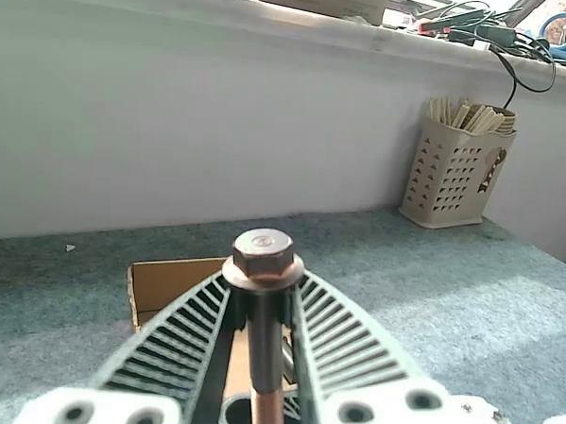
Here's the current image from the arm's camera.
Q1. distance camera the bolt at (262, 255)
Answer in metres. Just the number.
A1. 0.114

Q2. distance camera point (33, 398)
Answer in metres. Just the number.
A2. 0.294

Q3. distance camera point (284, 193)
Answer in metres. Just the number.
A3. 0.605

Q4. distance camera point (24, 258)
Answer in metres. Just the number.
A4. 0.428

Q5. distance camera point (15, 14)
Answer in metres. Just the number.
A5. 0.367

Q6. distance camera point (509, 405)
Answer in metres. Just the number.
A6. 0.371

